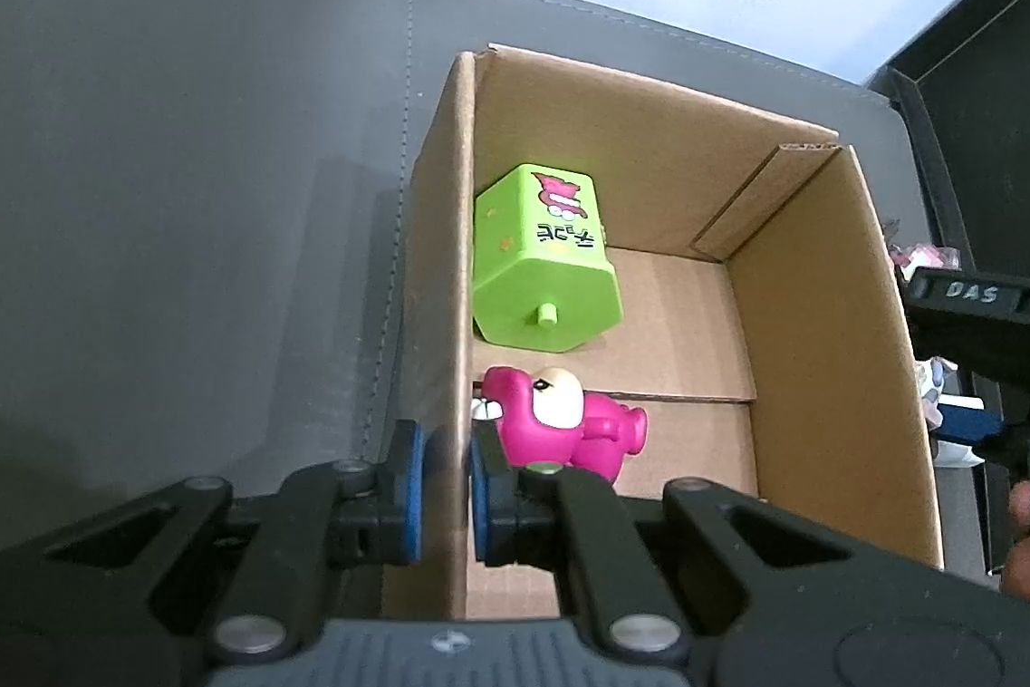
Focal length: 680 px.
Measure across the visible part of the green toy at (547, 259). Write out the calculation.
Actual size ≈ 6.5 cm
Opposite edges: (547, 167), (547, 351)
Apparent size = 351 - 167 = 184 px
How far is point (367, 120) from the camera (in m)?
0.284
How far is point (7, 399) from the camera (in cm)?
10.1
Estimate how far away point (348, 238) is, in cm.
26.0
